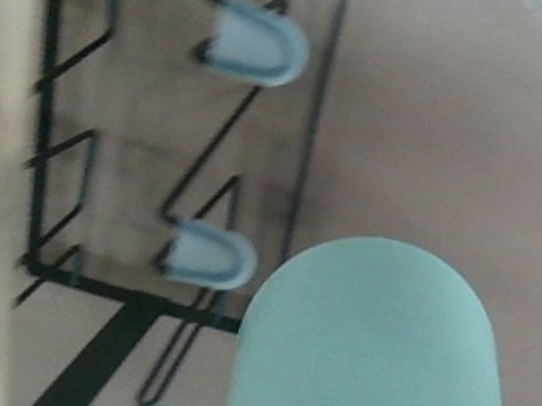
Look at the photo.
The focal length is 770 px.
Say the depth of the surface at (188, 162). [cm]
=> 39.9cm or so.
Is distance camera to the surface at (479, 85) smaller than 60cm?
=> Yep.
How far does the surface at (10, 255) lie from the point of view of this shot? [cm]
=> Close to 23.5cm.
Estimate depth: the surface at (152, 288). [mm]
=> About 429mm.
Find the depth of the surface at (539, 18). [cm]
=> 33.6cm.
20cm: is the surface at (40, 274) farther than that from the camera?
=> Yep.
